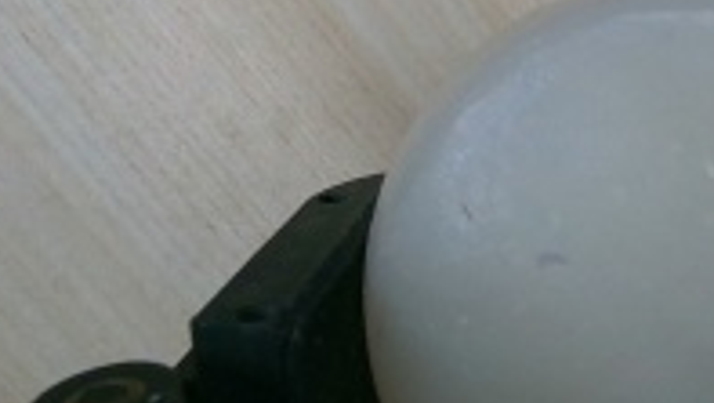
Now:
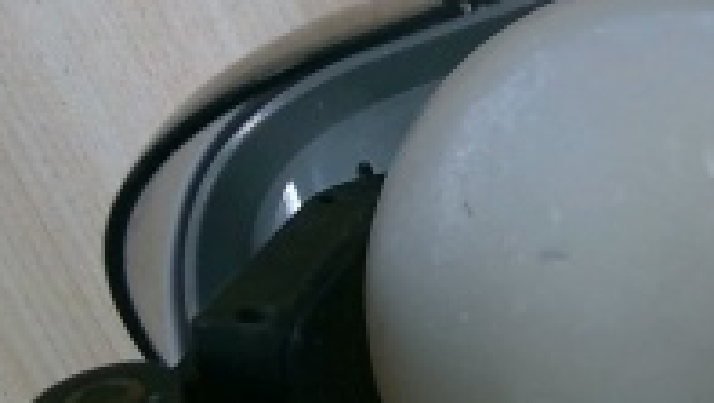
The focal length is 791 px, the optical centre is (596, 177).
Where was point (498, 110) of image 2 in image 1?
moved
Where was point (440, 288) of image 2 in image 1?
moved
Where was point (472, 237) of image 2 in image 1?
moved
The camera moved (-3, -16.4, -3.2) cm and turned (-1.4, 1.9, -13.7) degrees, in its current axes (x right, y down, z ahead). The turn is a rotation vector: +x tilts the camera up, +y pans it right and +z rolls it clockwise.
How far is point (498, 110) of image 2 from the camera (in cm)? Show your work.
Match in image 1: it moved, so can't triangulate
Estimated depth ≈ 7.3 cm
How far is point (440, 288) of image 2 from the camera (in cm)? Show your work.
Match in image 1: it moved, so can't triangulate
Estimated depth ≈ 7.4 cm
